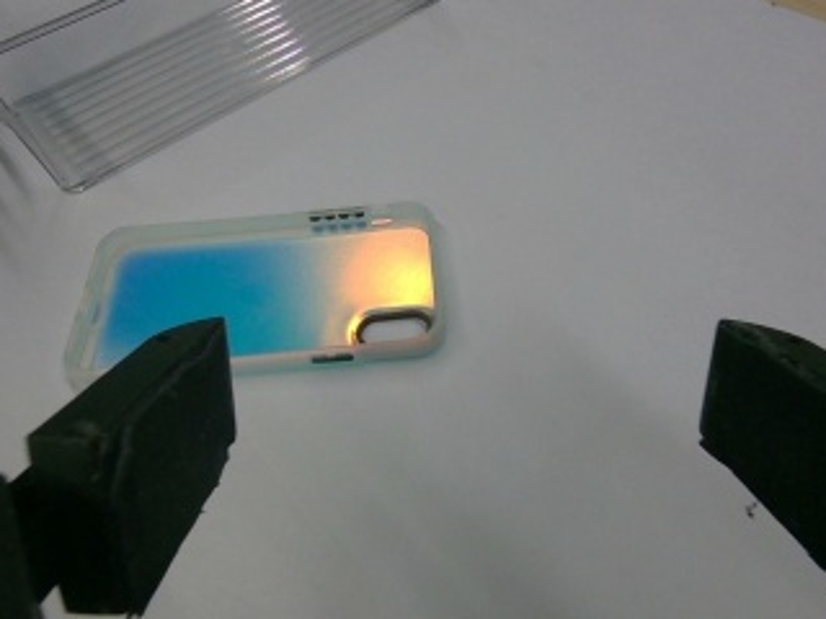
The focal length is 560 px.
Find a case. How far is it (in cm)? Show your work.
Pixel: (316, 282)
Opposite edges: (78, 310), (433, 276)
Span in pixels = √((433 − 78)² + (310 − 276)²) = 357 px
Physical span ≈ 14.9 cm
Distance from the camera = focal length × physical span / span in pixels = 560 × 14.9 / 357 = 23.4 cm
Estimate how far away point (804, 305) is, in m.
0.21
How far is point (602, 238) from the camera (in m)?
0.24
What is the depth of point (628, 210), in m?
0.25
